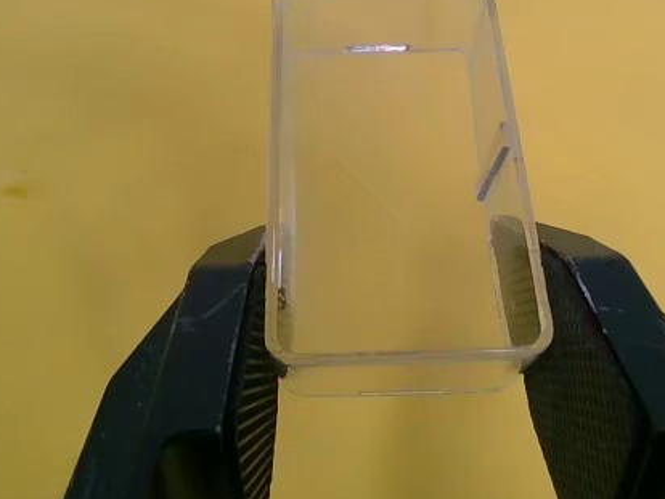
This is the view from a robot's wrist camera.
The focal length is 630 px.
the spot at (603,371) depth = 6.7 cm
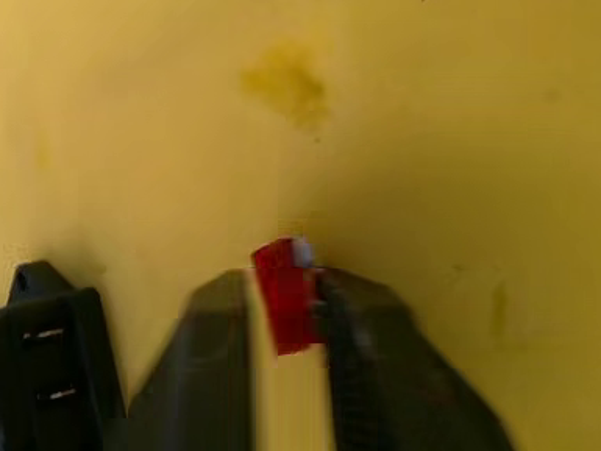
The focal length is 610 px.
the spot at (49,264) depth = 16.8 cm
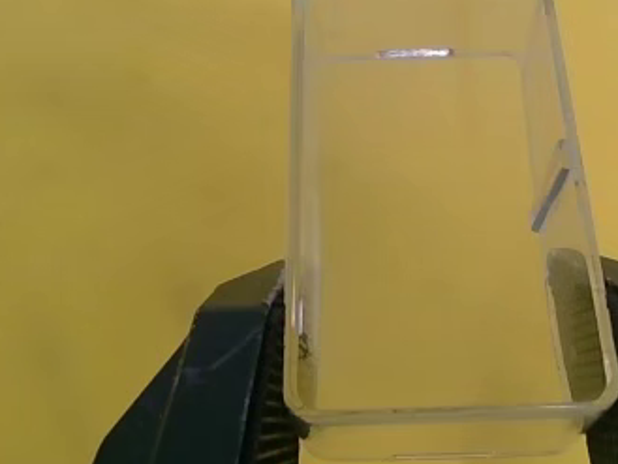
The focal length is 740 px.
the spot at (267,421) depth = 6.9 cm
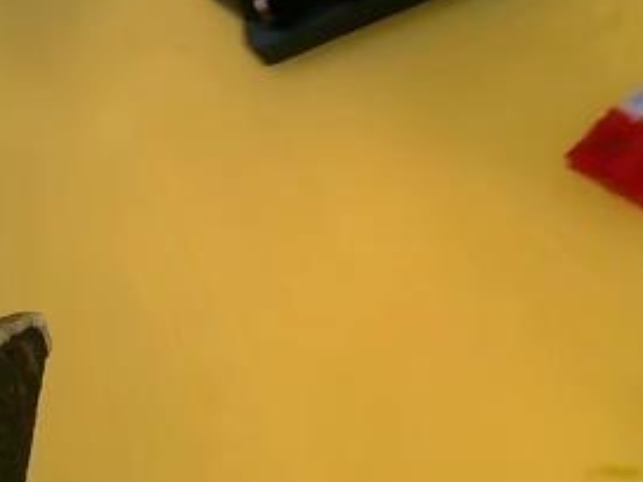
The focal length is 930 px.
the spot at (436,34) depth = 18.0 cm
